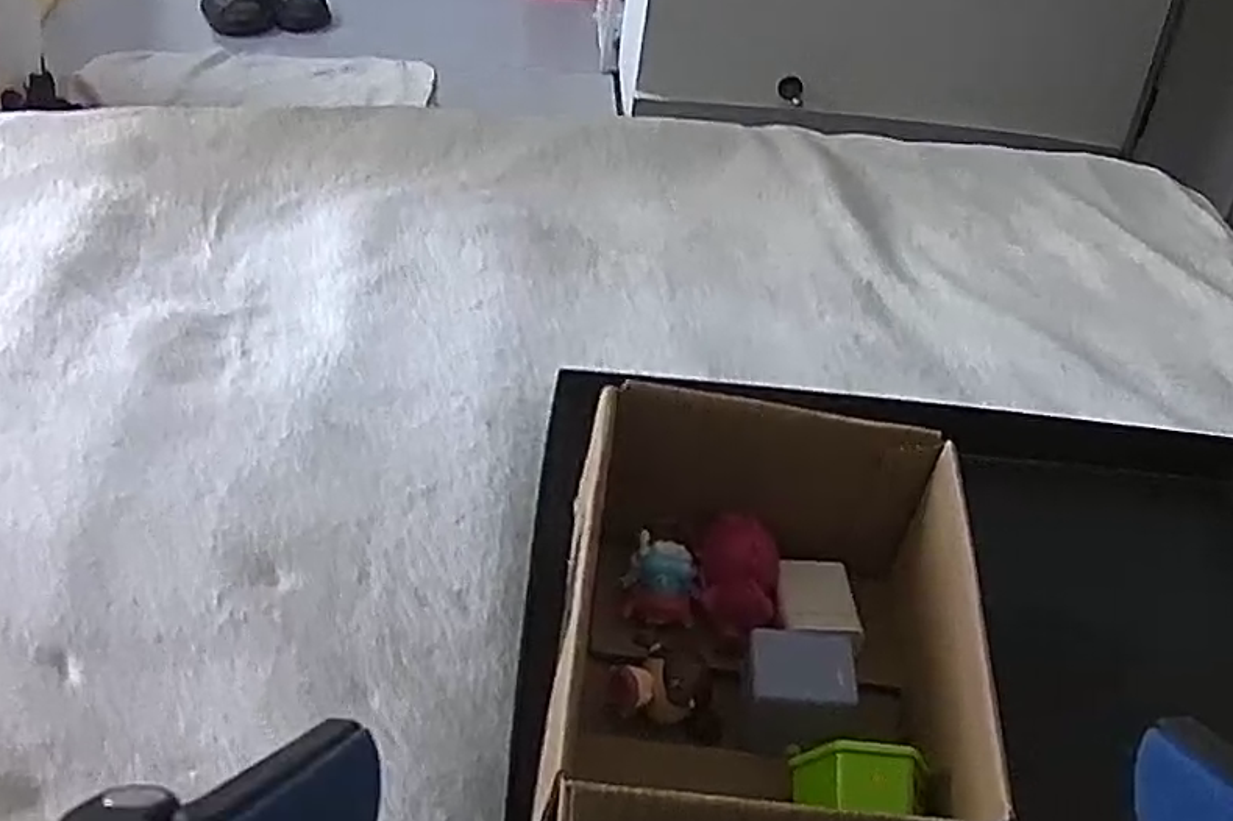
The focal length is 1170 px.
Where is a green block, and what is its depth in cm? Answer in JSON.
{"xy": [859, 774], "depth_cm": 41.1}
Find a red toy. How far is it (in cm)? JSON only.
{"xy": [740, 572], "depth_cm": 49.8}
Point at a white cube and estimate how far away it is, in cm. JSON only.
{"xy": [820, 595], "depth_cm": 51.0}
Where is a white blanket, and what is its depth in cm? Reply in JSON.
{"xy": [74, 412], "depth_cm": 55.7}
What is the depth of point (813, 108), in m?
1.884
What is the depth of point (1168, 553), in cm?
61.6
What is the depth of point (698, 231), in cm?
80.6
